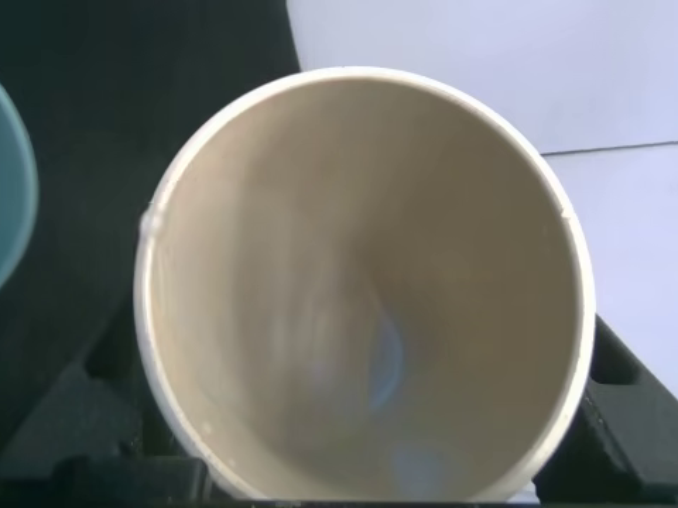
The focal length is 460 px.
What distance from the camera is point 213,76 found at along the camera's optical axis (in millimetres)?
311

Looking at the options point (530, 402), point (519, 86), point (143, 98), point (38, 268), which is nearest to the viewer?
point (530, 402)

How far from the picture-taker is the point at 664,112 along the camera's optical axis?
1.126 feet

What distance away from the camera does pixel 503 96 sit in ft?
1.227

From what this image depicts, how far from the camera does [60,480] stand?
0.060 meters

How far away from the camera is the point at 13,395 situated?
190mm

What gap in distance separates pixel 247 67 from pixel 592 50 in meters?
0.252

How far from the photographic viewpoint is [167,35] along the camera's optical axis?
272mm

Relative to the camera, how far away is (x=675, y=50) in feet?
1.073

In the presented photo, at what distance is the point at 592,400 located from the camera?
0.077m

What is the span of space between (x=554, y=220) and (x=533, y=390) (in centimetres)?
3.0

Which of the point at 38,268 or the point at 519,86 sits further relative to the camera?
the point at 519,86

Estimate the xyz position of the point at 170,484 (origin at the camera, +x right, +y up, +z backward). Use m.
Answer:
(-0.023, -0.031, -0.060)

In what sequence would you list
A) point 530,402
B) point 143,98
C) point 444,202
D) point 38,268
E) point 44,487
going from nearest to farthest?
point 44,487 < point 530,402 < point 444,202 < point 38,268 < point 143,98

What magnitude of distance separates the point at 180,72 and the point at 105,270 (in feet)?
0.438

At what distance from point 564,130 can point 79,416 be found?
39.0 cm

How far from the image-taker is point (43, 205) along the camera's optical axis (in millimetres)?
202

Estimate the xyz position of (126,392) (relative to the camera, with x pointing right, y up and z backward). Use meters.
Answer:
(-0.035, -0.023, -0.072)

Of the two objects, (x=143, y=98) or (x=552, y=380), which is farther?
(x=143, y=98)

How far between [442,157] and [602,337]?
0.045m

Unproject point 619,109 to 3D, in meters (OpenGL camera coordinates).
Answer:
(0.207, 0.107, -0.352)

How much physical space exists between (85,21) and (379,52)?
23.8 centimetres
